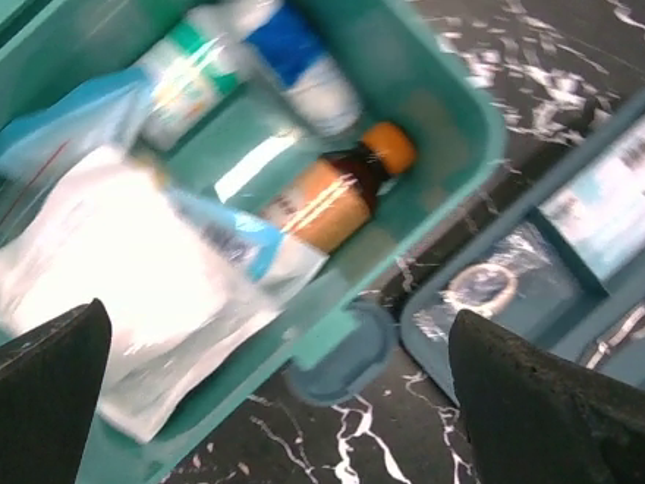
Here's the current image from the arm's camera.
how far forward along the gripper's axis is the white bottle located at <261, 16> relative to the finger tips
172 mm
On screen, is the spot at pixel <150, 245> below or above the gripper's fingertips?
Above
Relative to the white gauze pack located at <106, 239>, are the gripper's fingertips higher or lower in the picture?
Lower
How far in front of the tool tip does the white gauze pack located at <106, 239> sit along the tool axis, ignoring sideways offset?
74 mm
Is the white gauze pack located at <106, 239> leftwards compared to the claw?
Yep
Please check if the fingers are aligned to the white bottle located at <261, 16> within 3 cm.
Yep
